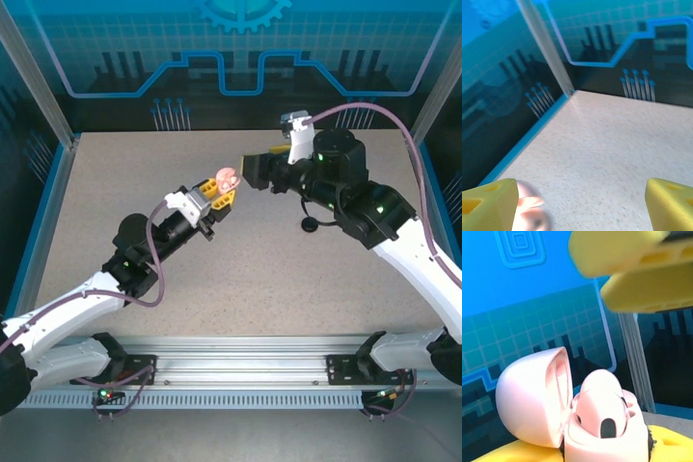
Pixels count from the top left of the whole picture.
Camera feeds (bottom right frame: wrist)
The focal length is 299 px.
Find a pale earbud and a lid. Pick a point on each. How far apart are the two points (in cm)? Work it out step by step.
Pale earbud: pixel (602, 417), depth ≈ 7.2 cm
Lid: pixel (536, 395), depth ≈ 7.2 cm
Difference in the image plane ≈ 1.7 cm
Depth difference = 7.2 - 7.2 = 0.0 cm
Straight-line distance = √(difference in the image plane² + depth difference²) = √(1.7² + 0.0²) = 1.7 cm
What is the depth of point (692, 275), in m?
0.170
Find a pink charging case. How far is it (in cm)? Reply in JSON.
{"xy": [608, 461], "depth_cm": 6.6}
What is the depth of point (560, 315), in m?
0.744
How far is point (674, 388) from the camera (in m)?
0.878
